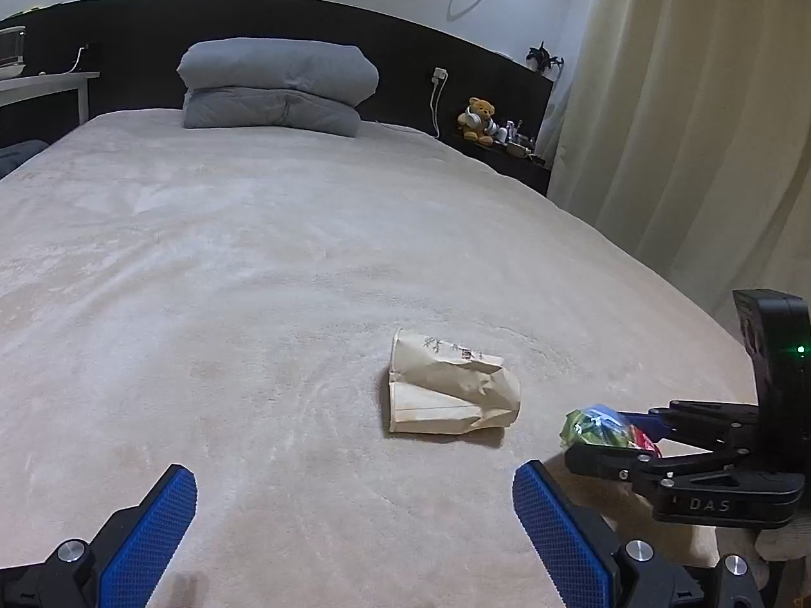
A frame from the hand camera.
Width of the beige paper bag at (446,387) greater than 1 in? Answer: Yes
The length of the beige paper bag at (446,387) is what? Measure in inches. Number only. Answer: 3.3
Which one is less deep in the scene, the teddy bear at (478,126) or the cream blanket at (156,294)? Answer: cream blanket
